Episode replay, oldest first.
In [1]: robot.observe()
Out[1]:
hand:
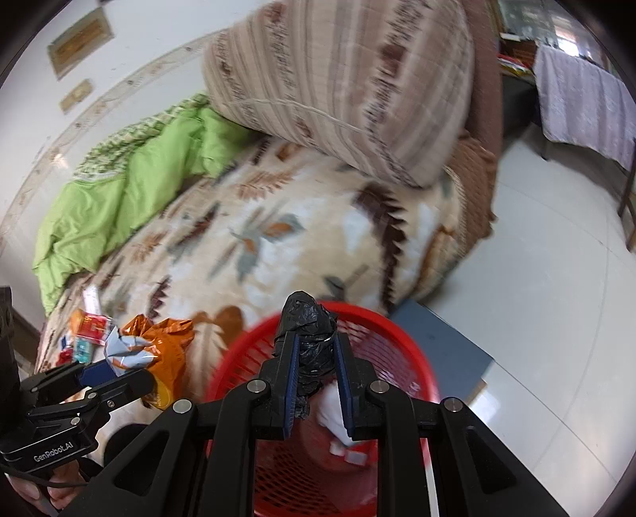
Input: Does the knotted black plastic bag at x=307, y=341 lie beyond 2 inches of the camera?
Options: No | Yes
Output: Yes
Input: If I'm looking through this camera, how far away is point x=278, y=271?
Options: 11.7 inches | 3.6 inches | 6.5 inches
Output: 11.7 inches
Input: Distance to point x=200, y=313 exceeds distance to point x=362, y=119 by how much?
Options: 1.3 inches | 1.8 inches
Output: 1.8 inches
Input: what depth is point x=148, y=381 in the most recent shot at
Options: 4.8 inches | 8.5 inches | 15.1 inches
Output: 4.8 inches
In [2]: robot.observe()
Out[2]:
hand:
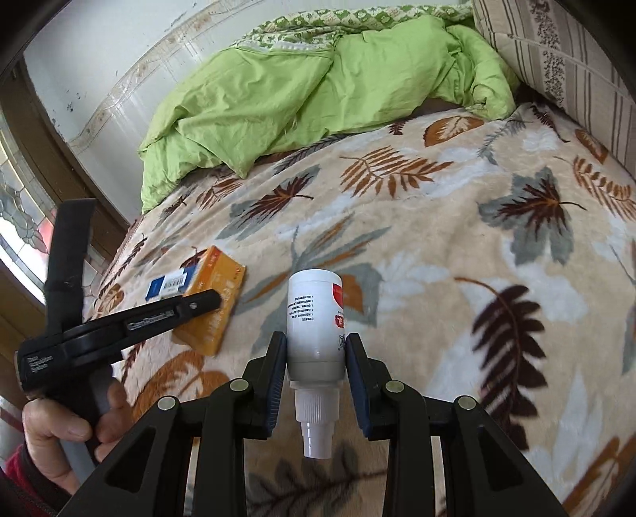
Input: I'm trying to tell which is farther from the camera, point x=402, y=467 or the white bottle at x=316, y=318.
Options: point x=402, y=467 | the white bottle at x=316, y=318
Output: the white bottle at x=316, y=318
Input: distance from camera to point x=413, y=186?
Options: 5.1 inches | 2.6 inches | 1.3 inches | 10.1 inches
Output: 10.1 inches
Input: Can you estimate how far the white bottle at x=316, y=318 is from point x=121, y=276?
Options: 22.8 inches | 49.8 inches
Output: 22.8 inches
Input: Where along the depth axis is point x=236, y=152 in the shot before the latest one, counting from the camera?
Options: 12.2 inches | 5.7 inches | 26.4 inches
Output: 26.4 inches
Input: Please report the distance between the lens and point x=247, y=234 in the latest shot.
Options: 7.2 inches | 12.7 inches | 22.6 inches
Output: 12.7 inches
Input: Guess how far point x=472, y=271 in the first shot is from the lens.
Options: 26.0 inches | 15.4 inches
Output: 26.0 inches
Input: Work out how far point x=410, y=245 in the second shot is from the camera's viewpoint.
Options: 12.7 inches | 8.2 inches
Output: 8.2 inches
